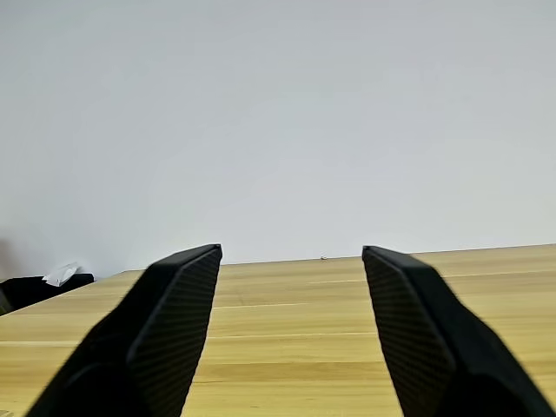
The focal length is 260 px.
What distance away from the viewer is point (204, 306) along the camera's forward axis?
8.7 centimetres

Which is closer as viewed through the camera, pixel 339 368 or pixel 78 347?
pixel 78 347

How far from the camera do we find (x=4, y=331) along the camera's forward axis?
443 mm

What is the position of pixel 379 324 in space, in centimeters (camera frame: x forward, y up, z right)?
(8.8, -3.3, 3.3)

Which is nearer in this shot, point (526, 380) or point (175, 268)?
point (526, 380)

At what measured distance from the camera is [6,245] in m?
0.876

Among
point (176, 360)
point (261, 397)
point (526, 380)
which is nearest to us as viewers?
point (526, 380)

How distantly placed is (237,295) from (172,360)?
0.497 m

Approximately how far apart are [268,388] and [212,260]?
9.72 inches

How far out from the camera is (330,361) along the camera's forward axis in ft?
1.031

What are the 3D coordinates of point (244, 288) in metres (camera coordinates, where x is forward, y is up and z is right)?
(0.583, -0.140, -0.084)

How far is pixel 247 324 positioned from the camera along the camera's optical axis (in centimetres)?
42.2

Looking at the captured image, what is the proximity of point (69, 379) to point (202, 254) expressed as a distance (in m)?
0.045

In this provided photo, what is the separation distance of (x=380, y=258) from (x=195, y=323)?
0.061 metres

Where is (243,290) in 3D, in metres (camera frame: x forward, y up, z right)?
(0.571, -0.141, -0.084)

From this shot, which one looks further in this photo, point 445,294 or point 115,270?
point 115,270

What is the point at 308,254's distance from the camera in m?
0.761

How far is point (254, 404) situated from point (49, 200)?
3.066ft

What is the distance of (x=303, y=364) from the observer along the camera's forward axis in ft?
1.032

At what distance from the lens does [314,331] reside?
15.13 inches

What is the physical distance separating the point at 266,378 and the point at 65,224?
87.6 cm

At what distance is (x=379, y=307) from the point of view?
8.8 centimetres

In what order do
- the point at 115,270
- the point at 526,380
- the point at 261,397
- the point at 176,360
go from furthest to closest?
the point at 115,270 → the point at 261,397 → the point at 176,360 → the point at 526,380
